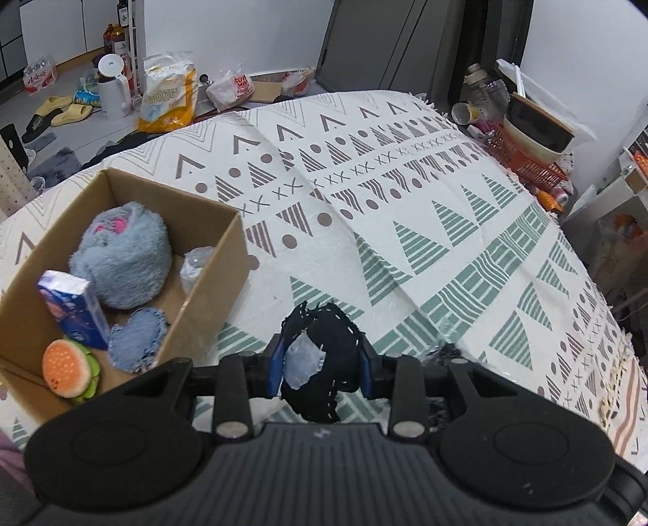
How far into the scene is the point at (423, 50), counting from the camera (centimeters)?
about 89 centimeters
Estimate how far from the lens the point at (153, 441) is. [centimeters]
about 5 centimeters
Farther one, the point at (411, 161) or the point at (212, 283)?
the point at (411, 161)
